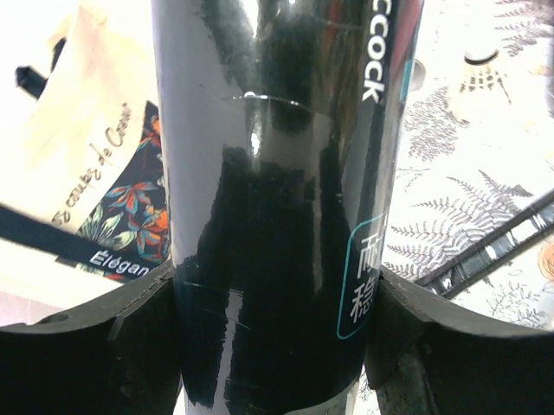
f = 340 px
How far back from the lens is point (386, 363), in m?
0.093
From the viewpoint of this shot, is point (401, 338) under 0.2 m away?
Yes
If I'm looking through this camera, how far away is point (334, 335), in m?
0.088
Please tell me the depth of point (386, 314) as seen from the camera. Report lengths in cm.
9.3
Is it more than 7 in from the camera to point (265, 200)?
No
